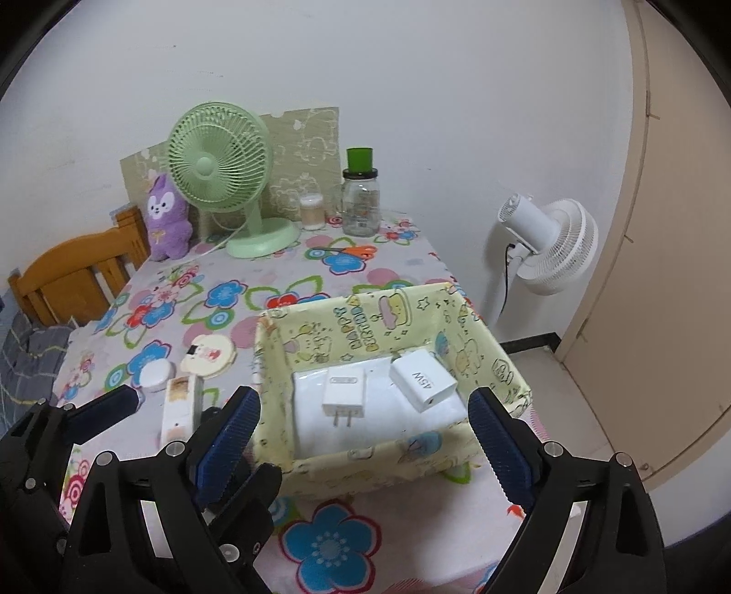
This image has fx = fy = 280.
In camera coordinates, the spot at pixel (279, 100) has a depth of 18.9 in.
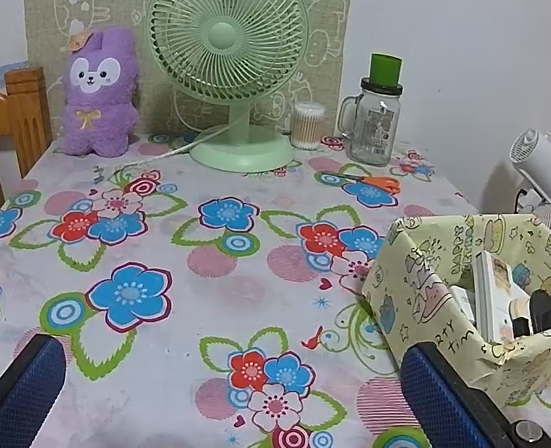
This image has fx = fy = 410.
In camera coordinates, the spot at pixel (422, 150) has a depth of 33.6 in.
